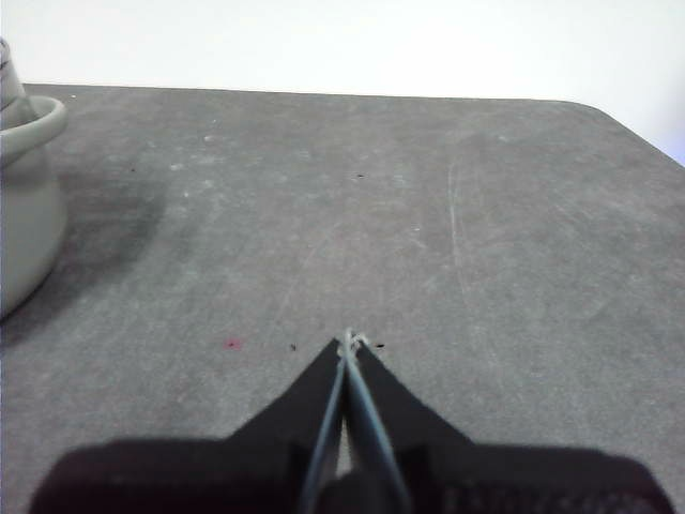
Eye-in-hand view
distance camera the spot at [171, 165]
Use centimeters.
49.1 cm.

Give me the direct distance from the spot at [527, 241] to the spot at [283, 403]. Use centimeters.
35.5 cm.

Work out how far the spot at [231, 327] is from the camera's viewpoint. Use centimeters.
30.1 cm.

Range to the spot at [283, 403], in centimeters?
9.1 cm.

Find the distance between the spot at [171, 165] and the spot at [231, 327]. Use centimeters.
25.7 cm.

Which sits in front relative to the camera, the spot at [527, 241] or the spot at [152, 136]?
The spot at [527, 241].

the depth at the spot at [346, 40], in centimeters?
68.1 cm.

